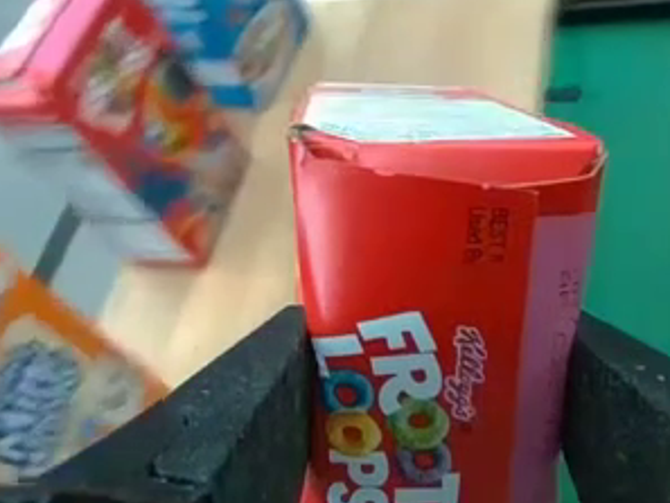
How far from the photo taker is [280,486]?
0.278 ft

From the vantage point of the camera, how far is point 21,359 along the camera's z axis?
0.237m

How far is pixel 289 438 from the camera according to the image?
0.088m

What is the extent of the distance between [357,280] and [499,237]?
1.8 centimetres

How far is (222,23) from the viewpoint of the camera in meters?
0.354

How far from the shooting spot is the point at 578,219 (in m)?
0.087

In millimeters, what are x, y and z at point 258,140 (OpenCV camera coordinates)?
(-40, -59, 389)

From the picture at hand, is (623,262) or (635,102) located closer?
(623,262)

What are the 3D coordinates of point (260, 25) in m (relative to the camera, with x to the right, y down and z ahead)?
(-0.039, -0.119, 0.381)

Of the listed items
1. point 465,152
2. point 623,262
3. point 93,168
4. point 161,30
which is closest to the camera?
point 465,152

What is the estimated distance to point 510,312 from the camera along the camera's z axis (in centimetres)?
8.9

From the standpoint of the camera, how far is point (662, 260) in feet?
1.417

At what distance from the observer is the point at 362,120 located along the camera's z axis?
99mm

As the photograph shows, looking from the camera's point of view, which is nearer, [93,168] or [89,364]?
[89,364]

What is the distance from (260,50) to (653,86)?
289 millimetres

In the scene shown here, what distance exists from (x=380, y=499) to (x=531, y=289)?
0.035 metres

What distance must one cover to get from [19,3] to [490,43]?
2.619m

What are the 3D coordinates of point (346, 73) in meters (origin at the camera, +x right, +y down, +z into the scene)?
(0.007, -0.098, 0.396)

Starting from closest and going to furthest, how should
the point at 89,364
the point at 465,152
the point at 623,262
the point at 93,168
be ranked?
1. the point at 465,152
2. the point at 89,364
3. the point at 93,168
4. the point at 623,262

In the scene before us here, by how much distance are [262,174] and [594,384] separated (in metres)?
0.299

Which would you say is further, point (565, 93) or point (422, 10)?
point (565, 93)

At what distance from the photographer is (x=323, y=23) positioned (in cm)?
42.4

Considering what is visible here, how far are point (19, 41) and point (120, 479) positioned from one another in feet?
0.837
